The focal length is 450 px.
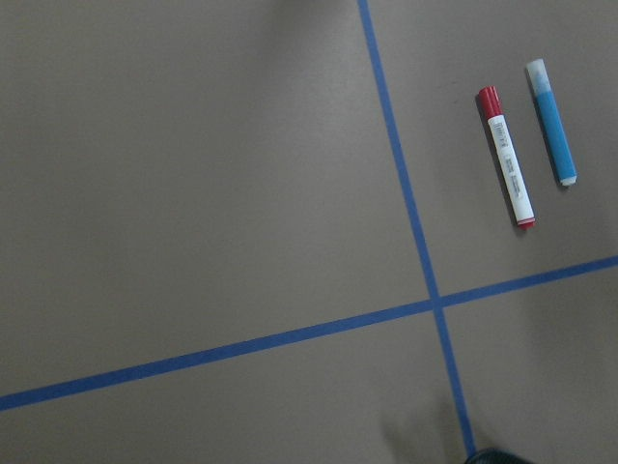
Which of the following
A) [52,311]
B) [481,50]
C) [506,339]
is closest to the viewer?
[52,311]

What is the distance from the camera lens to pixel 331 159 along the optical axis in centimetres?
41.0

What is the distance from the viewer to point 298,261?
39.1 centimetres

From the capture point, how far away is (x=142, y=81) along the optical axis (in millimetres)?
380

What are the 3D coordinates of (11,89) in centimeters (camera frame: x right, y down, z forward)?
(-23.7, -11.5, 35.5)

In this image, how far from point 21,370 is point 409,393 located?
31.3 centimetres

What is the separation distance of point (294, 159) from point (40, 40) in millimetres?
230

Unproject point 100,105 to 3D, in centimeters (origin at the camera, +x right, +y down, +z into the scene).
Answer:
(-17.1, -10.5, 36.9)

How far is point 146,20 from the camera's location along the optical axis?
0.387m

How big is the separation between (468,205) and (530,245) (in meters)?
0.077

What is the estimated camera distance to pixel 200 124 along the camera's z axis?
15.21 inches

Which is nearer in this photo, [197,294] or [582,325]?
[197,294]

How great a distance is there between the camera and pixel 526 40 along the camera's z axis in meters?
0.480

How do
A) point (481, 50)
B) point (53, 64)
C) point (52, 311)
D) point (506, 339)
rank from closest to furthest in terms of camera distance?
point (52, 311) → point (53, 64) → point (506, 339) → point (481, 50)

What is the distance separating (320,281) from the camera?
1.288 ft

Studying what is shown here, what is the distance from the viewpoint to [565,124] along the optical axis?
1.563ft

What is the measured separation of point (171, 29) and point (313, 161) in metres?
0.169

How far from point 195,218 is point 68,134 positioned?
0.121m

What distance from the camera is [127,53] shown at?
0.380 m

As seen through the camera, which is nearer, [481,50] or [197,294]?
[197,294]

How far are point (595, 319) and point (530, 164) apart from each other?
17.0 cm

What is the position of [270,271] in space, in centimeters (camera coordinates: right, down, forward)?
(-3.3, 3.2, 38.4)
